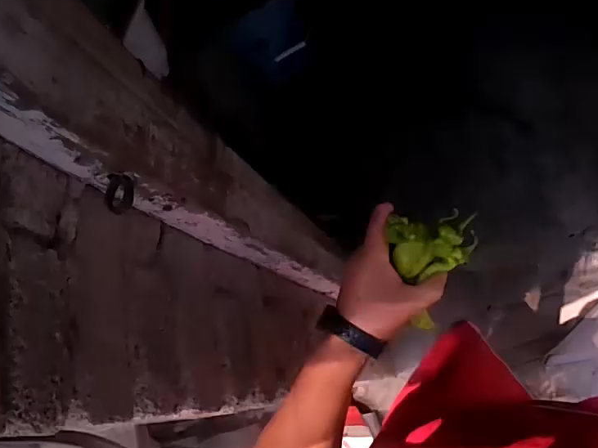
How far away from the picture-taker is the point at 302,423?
0.40 m

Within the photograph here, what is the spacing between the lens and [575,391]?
3.774ft

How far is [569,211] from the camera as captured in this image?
1.21m

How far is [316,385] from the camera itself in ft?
1.34

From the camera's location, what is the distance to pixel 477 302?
4.036 feet

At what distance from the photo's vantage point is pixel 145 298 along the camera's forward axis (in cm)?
38.1

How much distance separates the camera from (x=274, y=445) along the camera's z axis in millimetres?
392

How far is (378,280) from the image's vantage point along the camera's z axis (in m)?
0.43

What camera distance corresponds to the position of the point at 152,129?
1.130 feet
